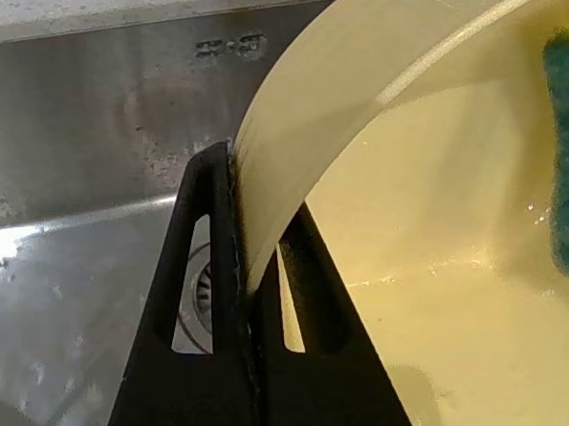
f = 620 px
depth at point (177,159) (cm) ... 51.8
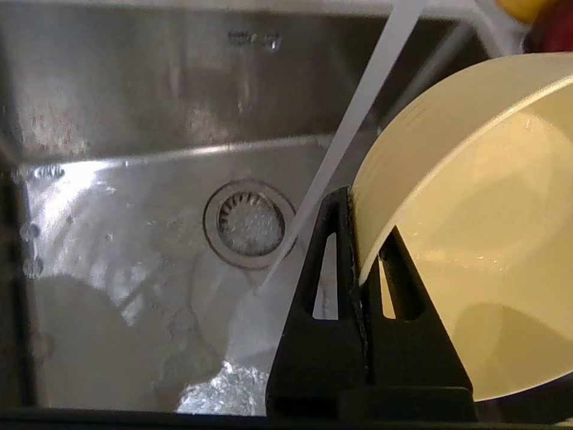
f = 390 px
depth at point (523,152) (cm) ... 14.8
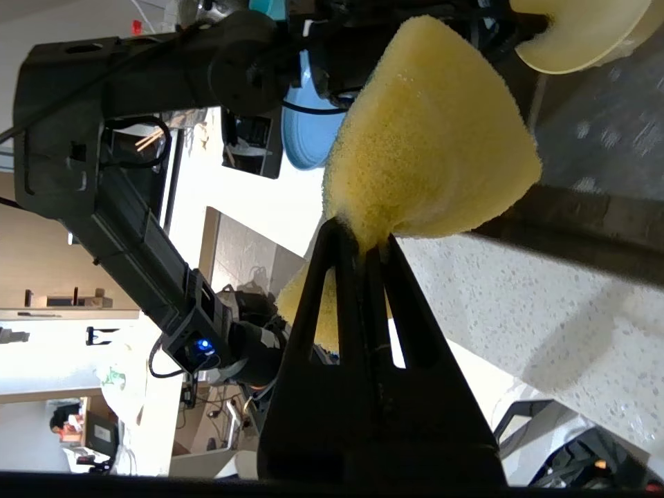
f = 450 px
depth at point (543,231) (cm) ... 54.9
